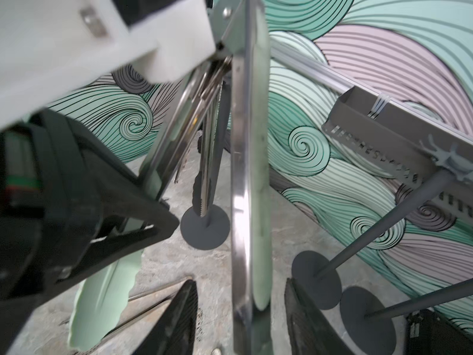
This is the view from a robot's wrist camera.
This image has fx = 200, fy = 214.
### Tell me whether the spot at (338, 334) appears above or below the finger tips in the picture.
Below.

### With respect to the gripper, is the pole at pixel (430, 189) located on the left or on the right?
Right.

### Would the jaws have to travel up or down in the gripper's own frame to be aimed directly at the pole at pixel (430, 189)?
Down.

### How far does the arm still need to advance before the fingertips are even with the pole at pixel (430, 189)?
About 20.0cm.

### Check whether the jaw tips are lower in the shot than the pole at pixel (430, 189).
Yes.

